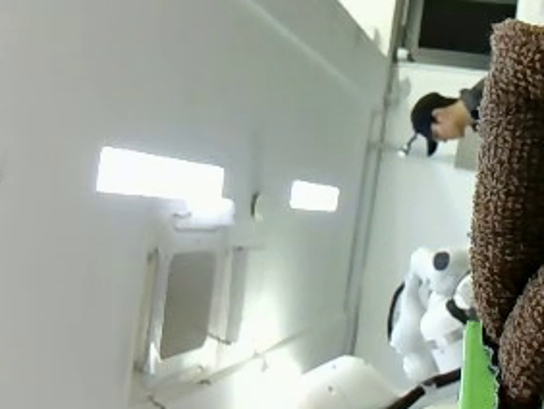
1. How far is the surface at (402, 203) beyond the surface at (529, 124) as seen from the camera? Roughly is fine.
Estimated 5.7 meters.
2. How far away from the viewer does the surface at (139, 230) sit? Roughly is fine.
It's roughly 2.9 meters from the lens.
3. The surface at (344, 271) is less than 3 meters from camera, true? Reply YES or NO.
NO.
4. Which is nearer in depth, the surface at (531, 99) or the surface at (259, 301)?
Looks like the surface at (531, 99).
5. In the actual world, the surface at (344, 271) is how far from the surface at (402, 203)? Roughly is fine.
They're about 0.8 meters apart.
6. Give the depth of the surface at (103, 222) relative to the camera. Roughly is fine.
Roughly 2.7 meters from the viewpoint.
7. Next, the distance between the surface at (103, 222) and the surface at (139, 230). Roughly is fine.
That's roughly 0.3 meters.
